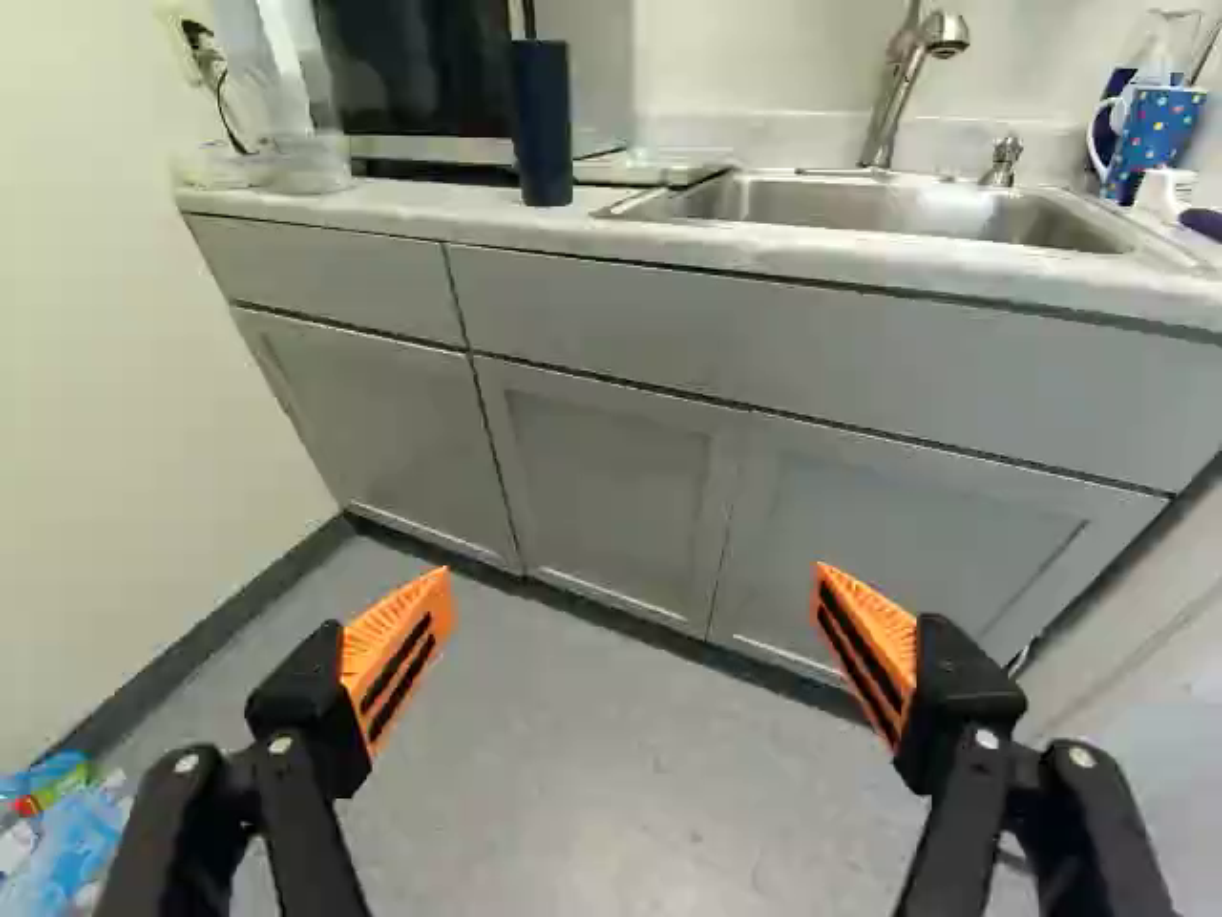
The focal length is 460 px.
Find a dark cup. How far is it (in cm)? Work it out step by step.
Location: (541, 125)
Edge pixels: (511, 123), (569, 121)
Apparent size = sqrt((569 - 511)^2 + (123 - 121)^2) = 58 px
Physical size: about 7.3 cm
Distance from the camera = focal length * physical size / apparent size = 460 * 7.3 / 58 = 57.9 cm
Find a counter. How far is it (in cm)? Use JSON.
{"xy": [411, 216], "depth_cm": 62.3}
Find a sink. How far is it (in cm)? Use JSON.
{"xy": [927, 213], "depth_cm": 76.4}
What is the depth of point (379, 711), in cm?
12.9
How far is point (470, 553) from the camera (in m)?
1.122
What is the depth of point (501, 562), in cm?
110.1
